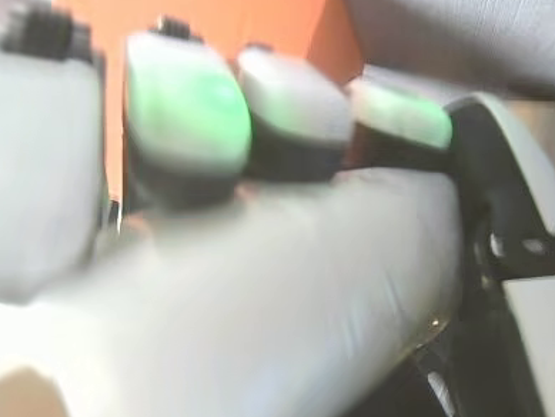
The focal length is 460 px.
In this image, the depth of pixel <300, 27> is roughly 151 mm.
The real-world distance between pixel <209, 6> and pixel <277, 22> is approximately 25 mm.
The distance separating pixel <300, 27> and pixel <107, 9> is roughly 73 mm.
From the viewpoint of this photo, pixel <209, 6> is 161 mm away.
